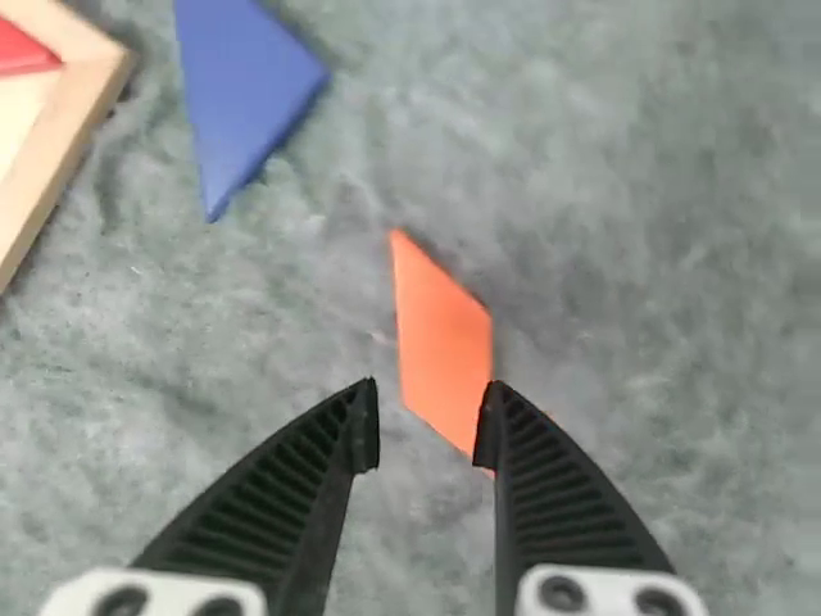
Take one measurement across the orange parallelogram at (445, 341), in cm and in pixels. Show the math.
Physical size ~ 2.6 cm
Edges: (398, 345), (493, 338)
Size in pixels = sqrt((493 - 398)**2 + (345 - 338)**2) = 95 px
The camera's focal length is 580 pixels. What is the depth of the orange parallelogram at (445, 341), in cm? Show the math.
Distance from the camera = focal length * physical size / size in pixels = 580 * 2.6 / 95 = 15.9 cm
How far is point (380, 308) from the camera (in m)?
0.16
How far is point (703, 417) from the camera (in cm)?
17.6
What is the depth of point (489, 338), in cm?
16.0
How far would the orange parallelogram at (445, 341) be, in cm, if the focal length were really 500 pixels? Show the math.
Distance from the camera = focal length * physical size / size in pixels = 500 * 2.6 / 95 = 13.7 cm
